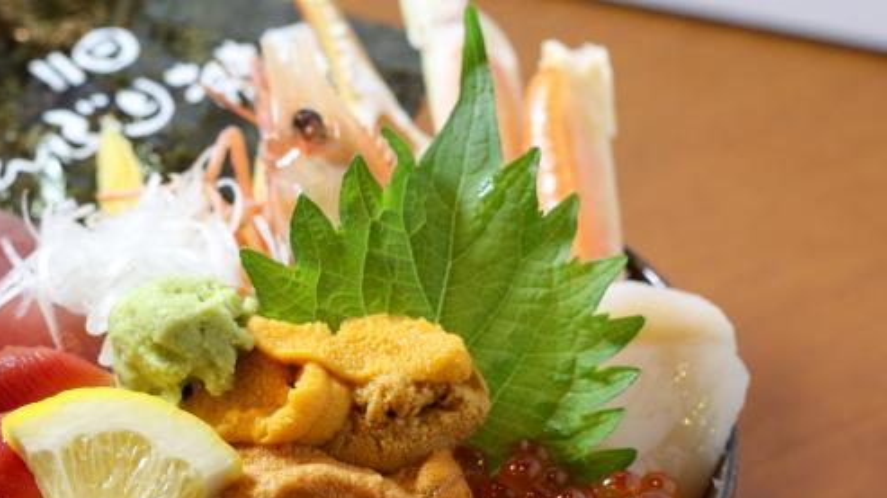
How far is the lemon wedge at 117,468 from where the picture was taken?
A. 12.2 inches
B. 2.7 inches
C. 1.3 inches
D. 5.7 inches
A. 12.2 inches
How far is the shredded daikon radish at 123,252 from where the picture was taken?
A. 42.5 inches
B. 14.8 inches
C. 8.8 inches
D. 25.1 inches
B. 14.8 inches
